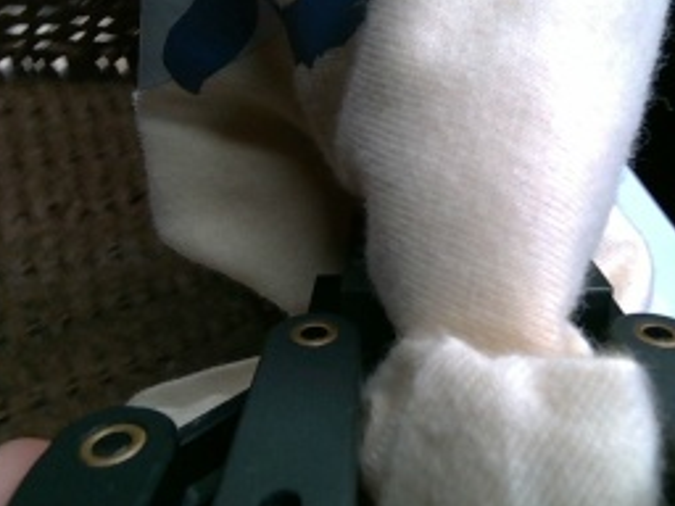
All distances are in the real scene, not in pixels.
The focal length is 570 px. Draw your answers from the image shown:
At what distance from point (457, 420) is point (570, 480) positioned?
0.50 inches

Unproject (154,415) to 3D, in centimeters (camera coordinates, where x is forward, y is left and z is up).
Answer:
(7.0, 2.1, -1.9)

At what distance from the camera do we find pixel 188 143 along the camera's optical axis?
136 mm

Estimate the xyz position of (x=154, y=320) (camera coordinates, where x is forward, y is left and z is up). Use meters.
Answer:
(0.259, 0.079, -0.029)

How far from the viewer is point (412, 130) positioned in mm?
75

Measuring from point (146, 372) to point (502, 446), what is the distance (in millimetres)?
213

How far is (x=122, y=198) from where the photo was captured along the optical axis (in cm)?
28.3

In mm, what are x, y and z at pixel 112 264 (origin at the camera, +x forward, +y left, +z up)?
(264, 99, -5)

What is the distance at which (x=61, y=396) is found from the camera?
9.05 inches

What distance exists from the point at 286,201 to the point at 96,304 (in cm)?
15.6

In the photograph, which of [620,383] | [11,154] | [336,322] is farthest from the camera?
[11,154]

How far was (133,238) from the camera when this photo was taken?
27.5 cm

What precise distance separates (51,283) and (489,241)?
0.23m

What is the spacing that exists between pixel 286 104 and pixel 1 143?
205 millimetres

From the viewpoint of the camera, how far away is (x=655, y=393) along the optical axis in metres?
0.06

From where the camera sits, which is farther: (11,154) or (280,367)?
(11,154)

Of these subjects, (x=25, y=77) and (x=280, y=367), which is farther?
(x=25, y=77)

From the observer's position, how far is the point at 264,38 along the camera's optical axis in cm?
11.3

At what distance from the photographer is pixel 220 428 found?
74 millimetres

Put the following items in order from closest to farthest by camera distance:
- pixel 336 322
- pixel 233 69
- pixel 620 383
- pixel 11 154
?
pixel 620 383, pixel 336 322, pixel 233 69, pixel 11 154

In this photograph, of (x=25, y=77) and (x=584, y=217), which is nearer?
(x=584, y=217)

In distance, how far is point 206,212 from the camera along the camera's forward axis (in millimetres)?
135
